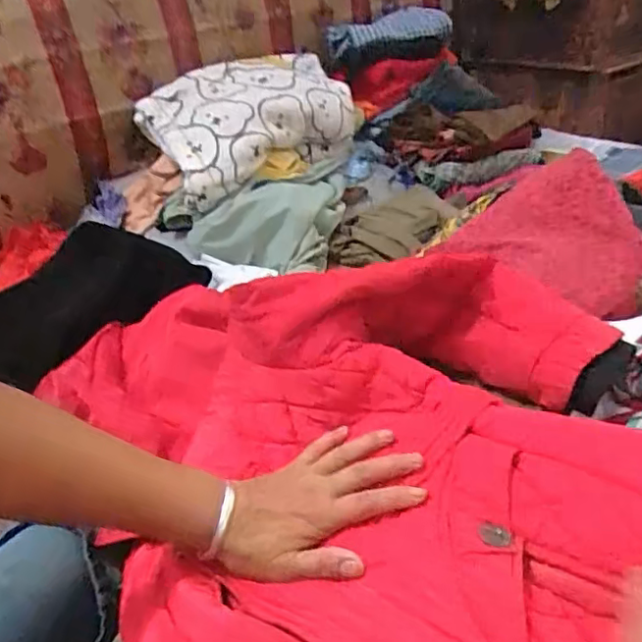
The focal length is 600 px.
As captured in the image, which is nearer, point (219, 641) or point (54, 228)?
point (219, 641)

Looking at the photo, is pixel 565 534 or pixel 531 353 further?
pixel 531 353

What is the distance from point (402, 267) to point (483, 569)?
287 mm

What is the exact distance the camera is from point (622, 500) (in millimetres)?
421

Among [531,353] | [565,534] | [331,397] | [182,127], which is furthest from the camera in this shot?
[182,127]

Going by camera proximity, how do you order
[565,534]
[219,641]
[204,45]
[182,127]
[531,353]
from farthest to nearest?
[204,45], [182,127], [531,353], [565,534], [219,641]

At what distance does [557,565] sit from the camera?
42.0 centimetres

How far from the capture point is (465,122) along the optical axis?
120.1 cm

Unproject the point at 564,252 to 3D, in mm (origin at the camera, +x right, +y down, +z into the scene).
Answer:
(303, -85, 746)

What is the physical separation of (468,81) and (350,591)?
3.835 ft

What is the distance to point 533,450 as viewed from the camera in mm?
469

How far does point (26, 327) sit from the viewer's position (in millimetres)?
891

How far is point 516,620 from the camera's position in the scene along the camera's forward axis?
384 millimetres

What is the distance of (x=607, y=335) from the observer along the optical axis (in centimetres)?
56.7

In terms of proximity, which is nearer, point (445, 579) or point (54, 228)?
point (445, 579)

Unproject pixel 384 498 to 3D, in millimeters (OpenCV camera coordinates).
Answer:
(49, 137, 463)

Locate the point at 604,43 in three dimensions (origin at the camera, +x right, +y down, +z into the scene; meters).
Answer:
(0.719, -0.704, 1.522)

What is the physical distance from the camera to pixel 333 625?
388mm

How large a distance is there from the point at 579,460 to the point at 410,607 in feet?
0.548

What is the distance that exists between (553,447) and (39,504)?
38.2 centimetres

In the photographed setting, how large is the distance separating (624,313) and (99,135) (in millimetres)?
988

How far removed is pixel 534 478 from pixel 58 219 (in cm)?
106.1

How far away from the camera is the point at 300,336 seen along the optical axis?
0.553 metres
